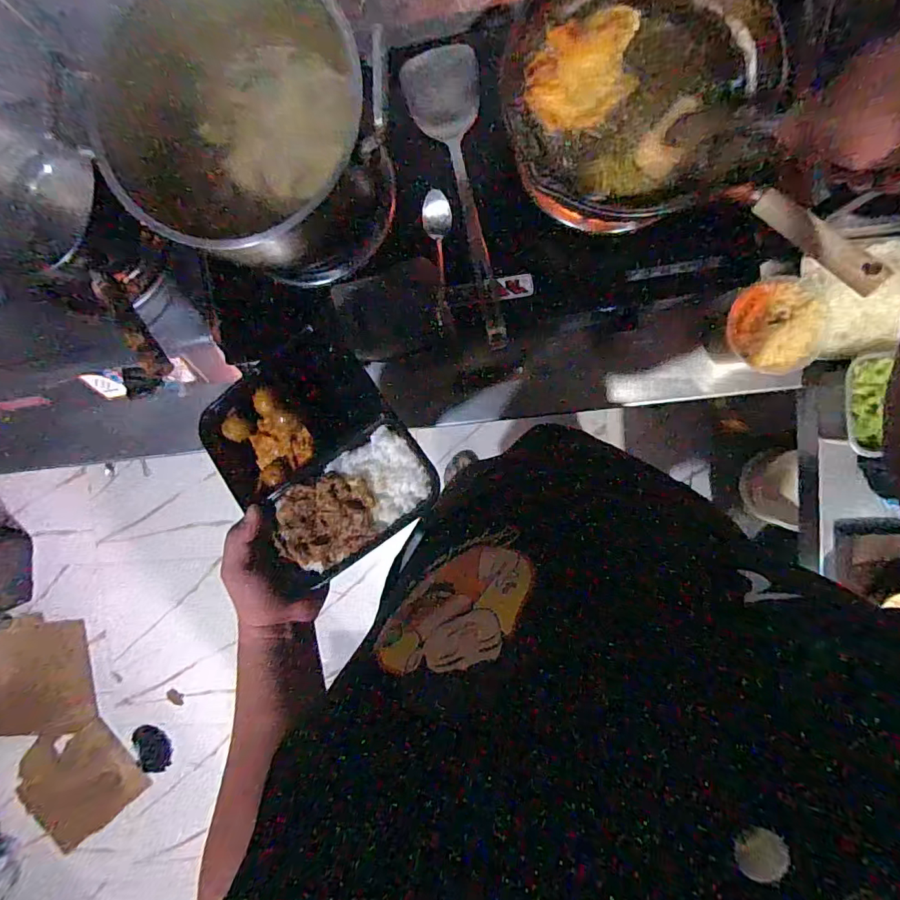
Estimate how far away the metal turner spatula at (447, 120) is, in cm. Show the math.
Edge pixels: (460, 42), (493, 347)
Real size ≈ 40.8 cm
Apparent size = √((493 - 460)² + (347 - 42)²) = 307 px
Focal length ≈ 480 px
Distance from the camera = focal length · real size / apparent size = 480 · 40.8 / 307 = 63.8 cm
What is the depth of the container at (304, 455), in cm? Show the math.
Edge pixels: (254, 368), (380, 544)
Real size ≈ 21.2 cm
Apparent size = √((380 - 254)² + (544 - 368)²) = 216 px
Distance from the camera = focal length · real size / apparent size = 480 · 21.2 / 216 = 47.1 cm
